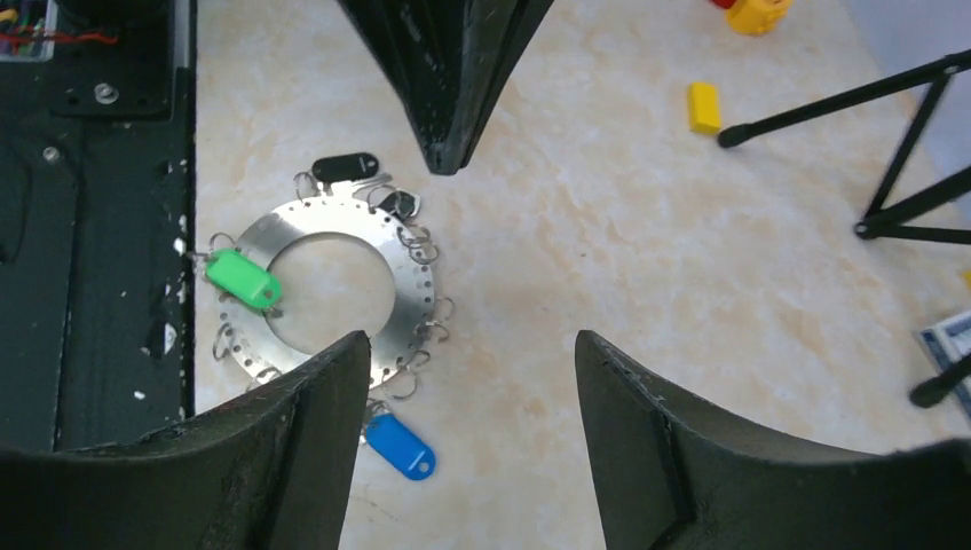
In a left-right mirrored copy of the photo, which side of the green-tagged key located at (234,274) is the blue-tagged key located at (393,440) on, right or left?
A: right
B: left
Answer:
B
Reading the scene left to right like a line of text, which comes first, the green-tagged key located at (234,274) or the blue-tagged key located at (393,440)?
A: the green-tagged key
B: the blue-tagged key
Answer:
A
